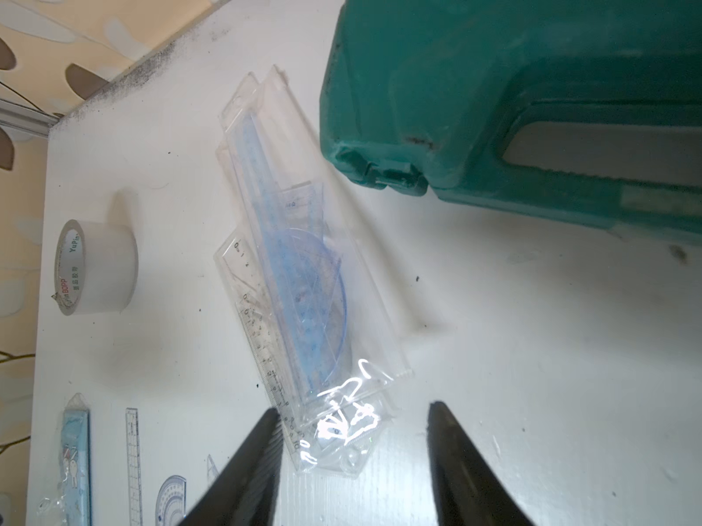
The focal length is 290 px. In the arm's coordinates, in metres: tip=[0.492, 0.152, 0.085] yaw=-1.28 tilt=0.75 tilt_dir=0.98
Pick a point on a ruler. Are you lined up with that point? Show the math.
Ruler: pixel (132, 421)
Where the gripper would land if lowered straight down: (418, 372)
Gap right in the picture ≈ -0.312 m
Gap up in the picture ≈ -0.093 m
Picture right, in the arm's axes = (cos(yaw), sin(yaw)) = (cos(-1.28), sin(-1.28)) = (0.287, -0.958)
Picture up, in the arm's axes = (-sin(yaw), cos(yaw)) = (0.958, 0.287)
Move = gap right × picture right + gap up × picture up = -0.312 × (0.287, -0.958) + (-0.093) × (0.958, 0.287) = (-0.179, 0.272) m
Goal = tip + move = (0.492, 0.152) + (-0.179, 0.272) = (0.313, 0.424) m
Length of the move = √((-0.179)² + 0.272²) = 0.326 m
Lined up (within 0.02 m)? 0.326 ≥ 0.02, so no
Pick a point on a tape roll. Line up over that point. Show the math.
Tape roll: pixel (97, 249)
Where the gripper would land if lowered straight down: (418, 372)
Gap right in the picture ≈ -0.319 m
Gap up in the picture ≈ 0.075 m
Picture right, in the arm's axes = (cos(yaw), sin(yaw)) = (cos(-1.28), sin(-1.28)) = (0.287, -0.958)
Picture up, in the arm's axes = (-sin(yaw), cos(yaw)) = (0.958, 0.287)
Move = gap right × picture right + gap up × picture up = -0.319 × (0.287, -0.958) + 0.075 × (0.958, 0.287) = (-0.020, 0.327) m
Goal = tip + move = (0.492, 0.152) + (-0.020, 0.327) = (0.472, 0.479) m
Length of the move = √((-0.020)² + 0.327²) = 0.328 m
Lined up before moving (within 0.02 m)? 0.328 ≥ 0.02, so no
